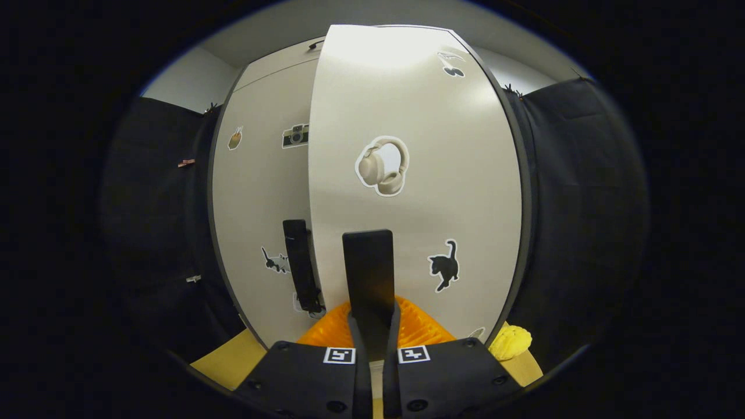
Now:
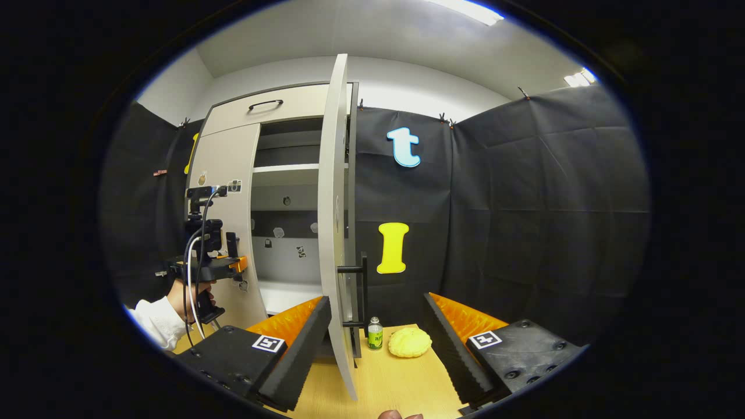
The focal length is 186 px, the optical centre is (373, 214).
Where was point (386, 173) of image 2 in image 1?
hidden
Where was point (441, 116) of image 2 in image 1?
[508, 87]
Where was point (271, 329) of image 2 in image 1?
on the gripper
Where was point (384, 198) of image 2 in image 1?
hidden
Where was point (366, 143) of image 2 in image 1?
hidden
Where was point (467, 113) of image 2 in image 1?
[527, 84]
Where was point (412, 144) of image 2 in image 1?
hidden
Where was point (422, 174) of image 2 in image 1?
hidden
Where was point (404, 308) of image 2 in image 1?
hidden
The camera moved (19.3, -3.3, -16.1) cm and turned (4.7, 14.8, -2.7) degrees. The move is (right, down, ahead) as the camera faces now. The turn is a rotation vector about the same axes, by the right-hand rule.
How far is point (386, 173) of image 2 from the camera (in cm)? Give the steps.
In image 1: hidden, so can't triangulate
Estimated depth ≈ 92.8 cm
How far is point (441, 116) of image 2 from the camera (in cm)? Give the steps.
In image 1: (508, 87)
Lens distortion: too large to triangulate
Estimated depth ≈ 102.6 cm
